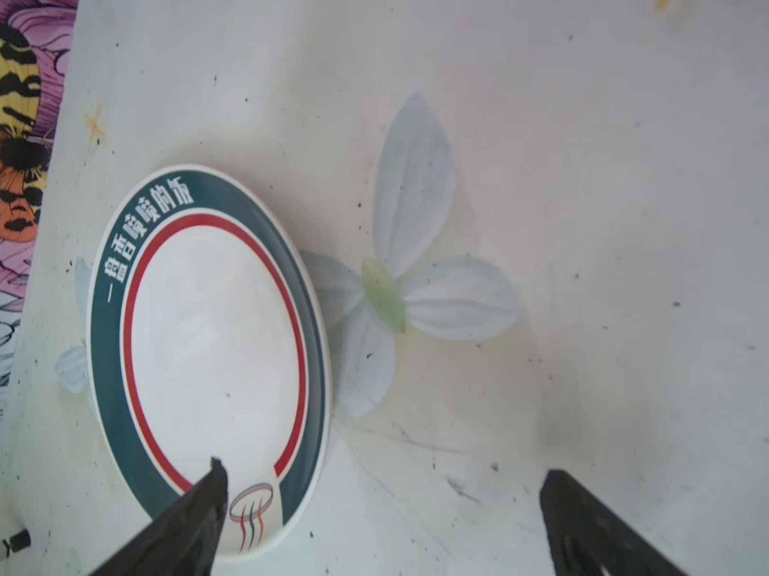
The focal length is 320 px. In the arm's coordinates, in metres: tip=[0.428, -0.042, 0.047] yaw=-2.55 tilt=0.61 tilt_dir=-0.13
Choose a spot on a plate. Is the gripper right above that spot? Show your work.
Plate: pixel (206, 339)
Spot straight below the gripper: (424, 435)
Offset right in the image ≈ -0.119 m
Offset up in the image ≈ 0.028 m
Image right, in the arm's axes = (cos(yaw), sin(yaw)) = (cos(-2.55), sin(-2.55)) = (-0.830, -0.558)
Image up, in the arm's axes = (-sin(yaw), cos(yaw)) = (0.558, -0.830)
Move = offset right · image right + offset up · image up = -0.119 · (-0.830, -0.558) + 0.028 · (0.558, -0.830) = (0.114, 0.043) m
New position = tip + move = (0.428, -0.042) + (0.114, 0.043) = (0.542, 0.001) m
Distance to move = √(0.114² + 0.043²) = 0.122 m
Lined up (within 0.02 m)? 0.122 ≥ 0.02, so no
